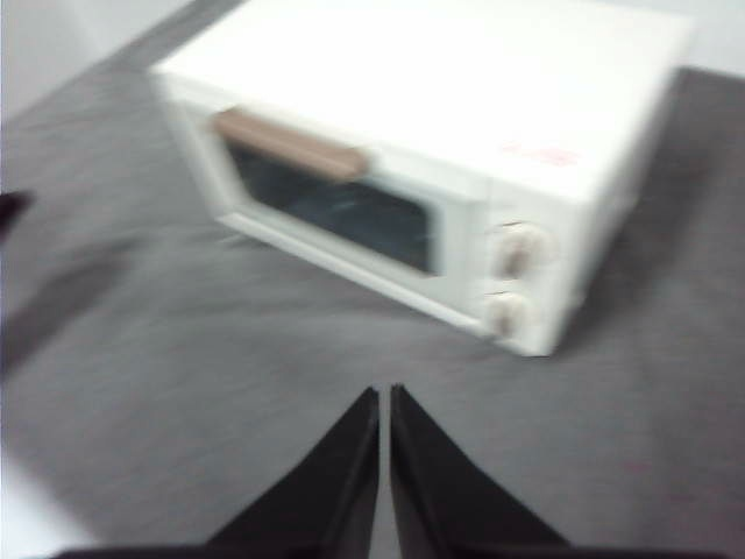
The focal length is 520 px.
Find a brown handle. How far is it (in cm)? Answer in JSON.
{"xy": [342, 163], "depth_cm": 35.2}
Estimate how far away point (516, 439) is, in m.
0.417
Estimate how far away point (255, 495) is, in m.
0.413
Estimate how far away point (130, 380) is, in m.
0.490
